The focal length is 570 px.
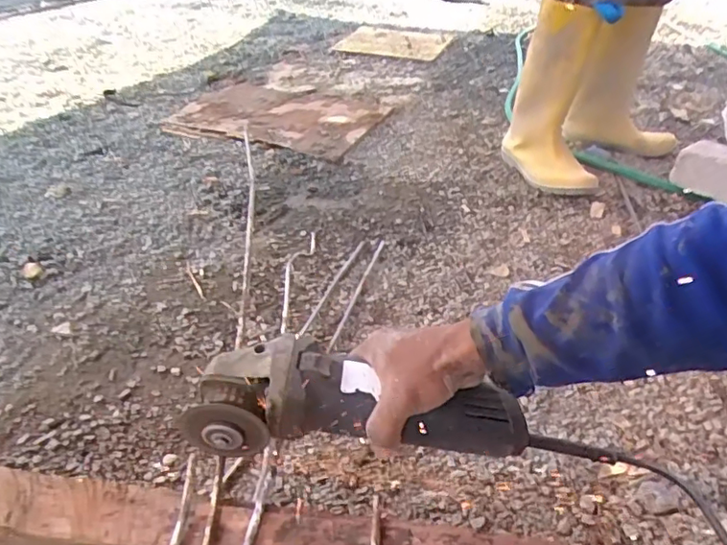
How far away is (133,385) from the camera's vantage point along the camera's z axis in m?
0.659

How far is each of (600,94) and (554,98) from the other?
0.174 meters

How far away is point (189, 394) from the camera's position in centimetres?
65.0

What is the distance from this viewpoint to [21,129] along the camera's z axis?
1.202 metres

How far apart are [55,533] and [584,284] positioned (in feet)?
1.359

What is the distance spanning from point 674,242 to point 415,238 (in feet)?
2.097

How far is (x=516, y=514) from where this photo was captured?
0.549 m

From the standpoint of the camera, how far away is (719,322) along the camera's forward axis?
34.8 cm

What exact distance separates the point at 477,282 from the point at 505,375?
0.465 m

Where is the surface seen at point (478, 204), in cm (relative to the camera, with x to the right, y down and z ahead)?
(22.0, -13.0, 108.8)

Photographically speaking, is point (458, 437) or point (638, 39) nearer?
point (458, 437)

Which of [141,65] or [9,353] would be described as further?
[141,65]

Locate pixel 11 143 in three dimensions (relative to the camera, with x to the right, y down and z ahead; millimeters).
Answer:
(-717, -262, 1152)

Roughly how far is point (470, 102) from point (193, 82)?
80.9 centimetres

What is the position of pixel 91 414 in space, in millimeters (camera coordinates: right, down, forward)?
(-296, 154, 616)

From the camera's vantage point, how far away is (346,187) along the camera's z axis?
3.690 feet

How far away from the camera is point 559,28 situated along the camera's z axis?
42.87 inches

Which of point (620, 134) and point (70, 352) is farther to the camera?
point (620, 134)

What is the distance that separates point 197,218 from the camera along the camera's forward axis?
3.112 ft

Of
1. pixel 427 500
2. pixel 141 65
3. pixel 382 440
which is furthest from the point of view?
pixel 141 65

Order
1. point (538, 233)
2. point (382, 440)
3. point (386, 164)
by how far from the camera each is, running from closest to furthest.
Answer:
point (382, 440), point (538, 233), point (386, 164)

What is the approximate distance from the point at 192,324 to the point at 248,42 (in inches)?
59.40

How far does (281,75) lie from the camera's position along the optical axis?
5.563 ft
